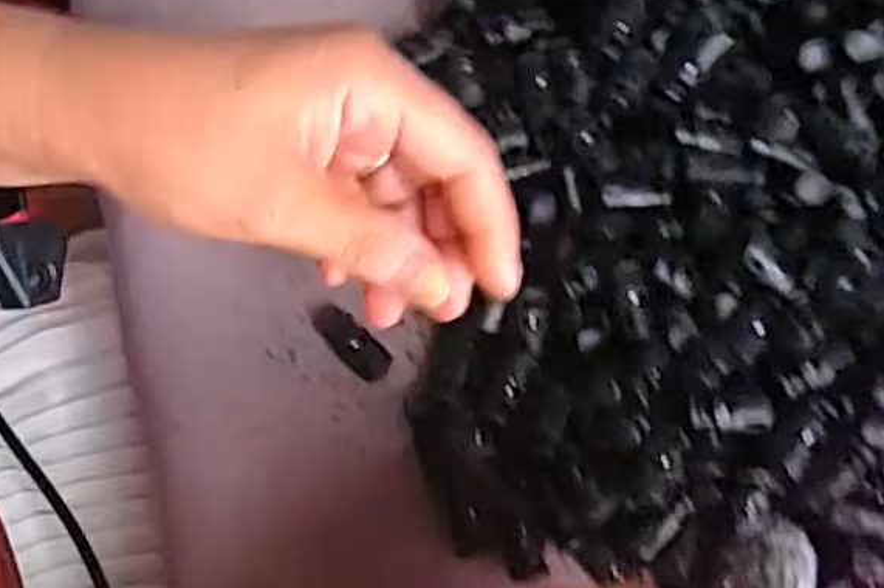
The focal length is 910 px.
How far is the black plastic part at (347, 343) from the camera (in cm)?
34.1
